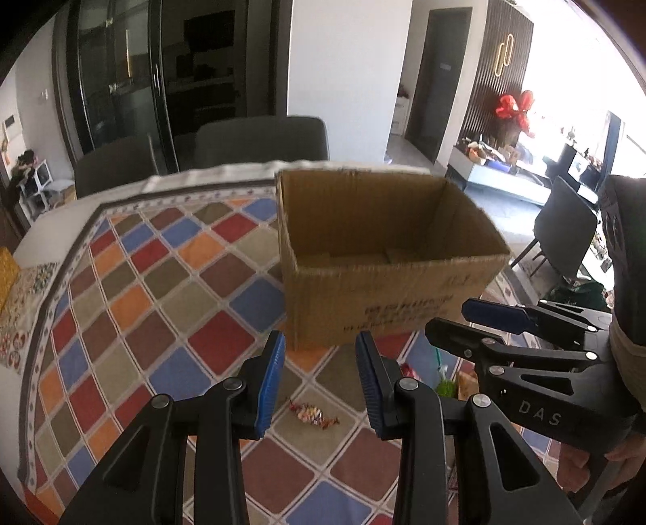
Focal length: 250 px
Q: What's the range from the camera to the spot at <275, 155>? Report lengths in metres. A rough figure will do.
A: 0.60 m
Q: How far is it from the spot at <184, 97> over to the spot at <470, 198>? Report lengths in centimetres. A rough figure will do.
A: 347 cm
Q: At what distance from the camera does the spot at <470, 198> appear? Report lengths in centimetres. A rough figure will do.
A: 26 cm
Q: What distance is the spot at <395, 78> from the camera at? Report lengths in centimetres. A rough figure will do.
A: 99 cm
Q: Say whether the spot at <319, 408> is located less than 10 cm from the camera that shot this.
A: nope
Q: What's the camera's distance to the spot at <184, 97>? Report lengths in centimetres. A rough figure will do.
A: 219 cm
